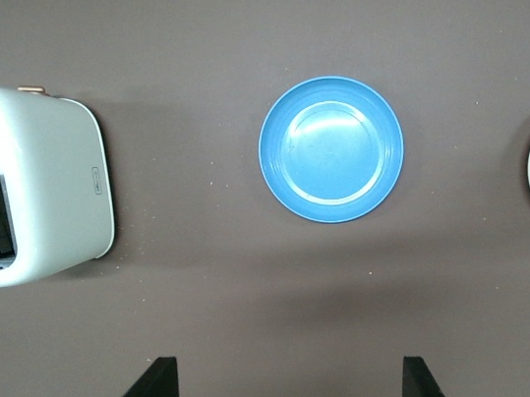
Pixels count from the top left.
From the camera's view, which way would the toaster have to be slid to move it away from the gripper, right or left?
left

To turn away from the toaster, should the wrist camera pan left or right?
right

